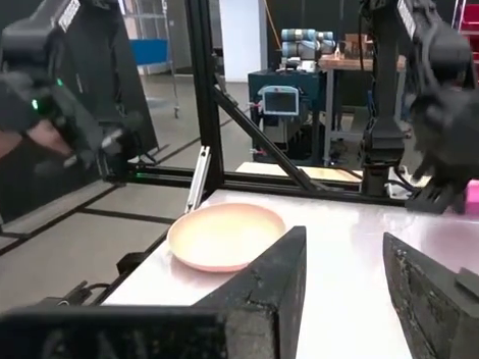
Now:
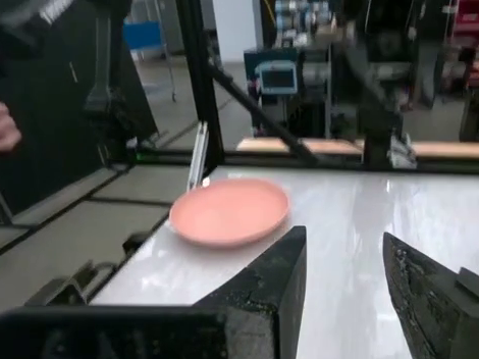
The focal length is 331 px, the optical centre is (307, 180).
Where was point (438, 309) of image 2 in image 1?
on the gripper
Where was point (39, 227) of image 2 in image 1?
[29, 237]
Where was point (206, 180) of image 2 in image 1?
[205, 202]
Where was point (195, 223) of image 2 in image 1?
[191, 246]
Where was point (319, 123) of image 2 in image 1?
[318, 147]
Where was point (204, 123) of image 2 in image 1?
[206, 147]
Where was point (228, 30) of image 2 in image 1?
[234, 51]
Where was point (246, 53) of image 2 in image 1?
[250, 75]
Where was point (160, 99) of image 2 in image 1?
[163, 114]
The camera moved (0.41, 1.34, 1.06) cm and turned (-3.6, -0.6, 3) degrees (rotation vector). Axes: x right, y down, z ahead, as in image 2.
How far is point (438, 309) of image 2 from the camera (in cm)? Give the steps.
Same point in image 1: it moves with the camera, so can't triangulate
Depth ≈ 6.7 cm
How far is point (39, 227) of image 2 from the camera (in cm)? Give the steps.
Same point in image 1: (29, 237)
Lens distortion: small
With the camera's turn undone = (29, 237) rotated by (3.6, 0.6, -3) degrees = (40, 229)
Disparity in y = 229 − 227 = 2 px, too small to triangulate
Depth ≈ 203.0 cm
